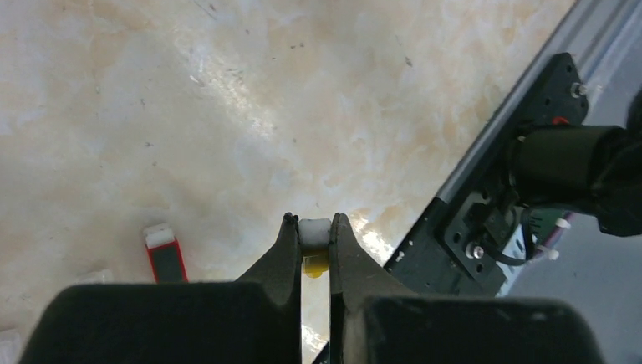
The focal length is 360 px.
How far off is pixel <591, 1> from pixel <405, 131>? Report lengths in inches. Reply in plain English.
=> Just about 9.7 inches.
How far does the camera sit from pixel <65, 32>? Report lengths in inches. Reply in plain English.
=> Its depth is about 5.4 inches.
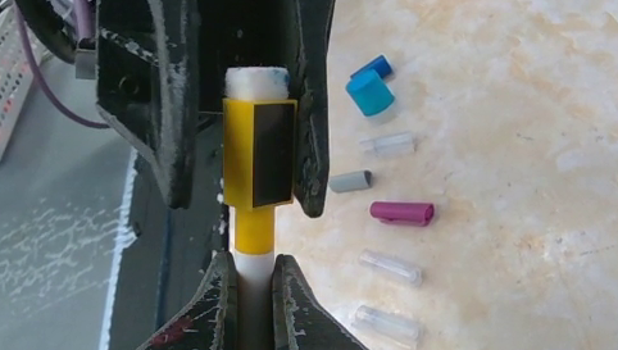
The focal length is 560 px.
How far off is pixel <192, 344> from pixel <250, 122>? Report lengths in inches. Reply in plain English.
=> Just about 1.9 inches.
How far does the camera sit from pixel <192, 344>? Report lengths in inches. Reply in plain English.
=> Its depth is about 3.4 inches.
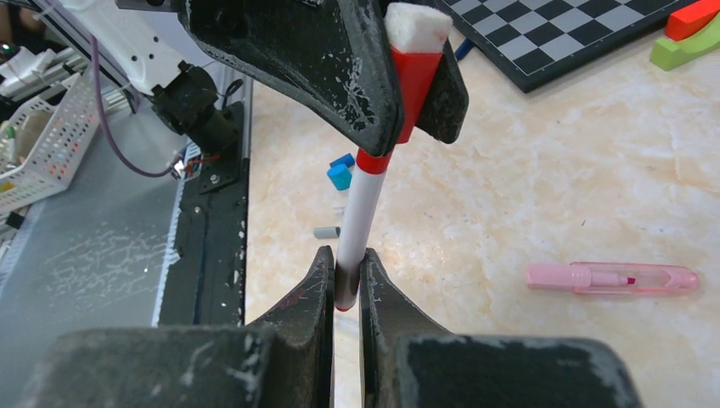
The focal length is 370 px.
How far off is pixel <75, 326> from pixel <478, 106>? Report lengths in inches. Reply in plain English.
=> Just about 24.0 inches.
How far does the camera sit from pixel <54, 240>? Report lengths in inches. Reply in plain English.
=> Its depth is about 24.9 inches.
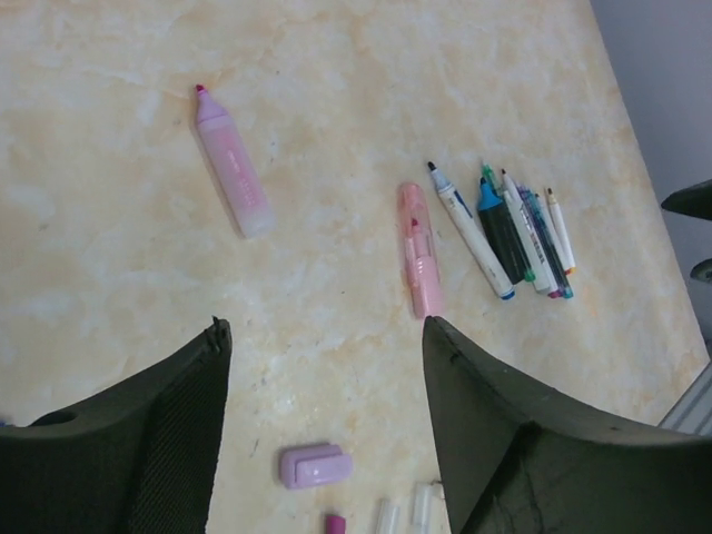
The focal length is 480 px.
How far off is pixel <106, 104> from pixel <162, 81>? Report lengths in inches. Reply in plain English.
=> Just about 1.5 inches.
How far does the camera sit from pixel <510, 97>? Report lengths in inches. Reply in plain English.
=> Its depth is about 19.2 inches.
